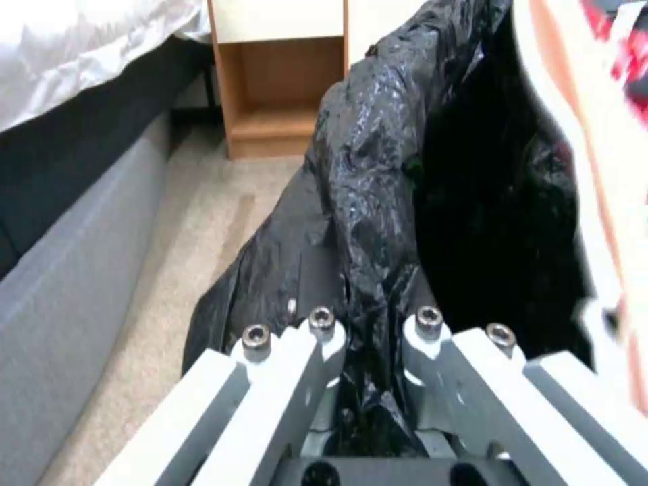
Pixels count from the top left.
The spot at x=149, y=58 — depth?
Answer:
roughly 738 millimetres
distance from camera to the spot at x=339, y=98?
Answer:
roughly 144 millimetres
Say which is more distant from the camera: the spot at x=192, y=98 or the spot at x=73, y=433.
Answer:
the spot at x=192, y=98
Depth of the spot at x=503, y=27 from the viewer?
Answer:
roughly 162 millimetres
